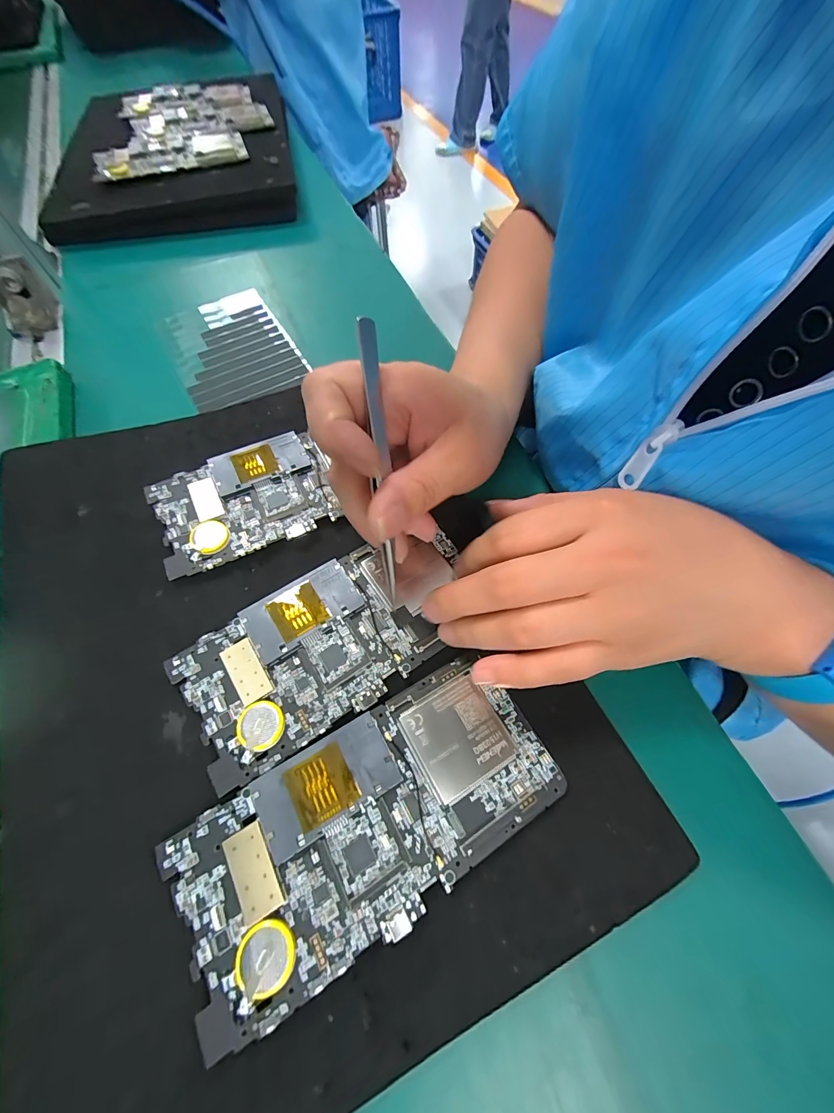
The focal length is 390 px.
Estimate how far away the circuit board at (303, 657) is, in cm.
19.8
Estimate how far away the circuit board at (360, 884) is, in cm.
16.1
